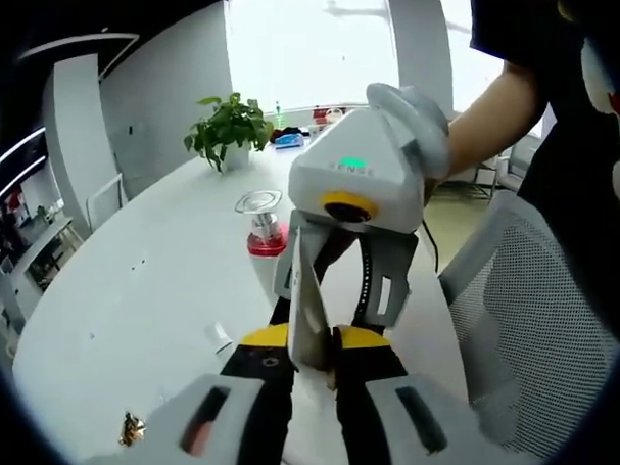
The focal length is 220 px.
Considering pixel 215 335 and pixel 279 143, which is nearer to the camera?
pixel 215 335

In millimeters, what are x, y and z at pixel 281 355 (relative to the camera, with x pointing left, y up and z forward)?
(12, -52, 80)

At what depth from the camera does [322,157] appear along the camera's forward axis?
91 millimetres

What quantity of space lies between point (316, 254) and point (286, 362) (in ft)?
0.27

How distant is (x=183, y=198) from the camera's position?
67.1cm

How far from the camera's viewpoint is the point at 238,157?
2.775 feet

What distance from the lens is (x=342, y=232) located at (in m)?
0.15

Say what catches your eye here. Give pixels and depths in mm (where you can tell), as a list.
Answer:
- mesh chair (531, 322)
- gold wrapper (132, 427)
- potted plant (230, 128): 723 mm
- small white tube (220, 337): 224 mm
- white table (154, 290): 321 mm
- white pump bottle (266, 239): 189 mm

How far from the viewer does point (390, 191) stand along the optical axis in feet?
0.28

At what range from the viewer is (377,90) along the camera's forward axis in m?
0.09

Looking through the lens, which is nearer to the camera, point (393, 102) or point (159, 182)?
point (393, 102)

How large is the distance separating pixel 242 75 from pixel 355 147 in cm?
253.9

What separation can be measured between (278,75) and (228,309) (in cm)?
237.1

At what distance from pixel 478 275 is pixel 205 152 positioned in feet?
3.08

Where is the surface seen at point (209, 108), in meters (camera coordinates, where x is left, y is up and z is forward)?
(1.163, 1.422, 2.002)

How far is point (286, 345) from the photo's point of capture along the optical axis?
3.46 inches

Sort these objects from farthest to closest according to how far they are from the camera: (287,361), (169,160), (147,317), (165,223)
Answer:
(169,160), (165,223), (147,317), (287,361)

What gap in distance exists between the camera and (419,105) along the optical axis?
8.0 centimetres
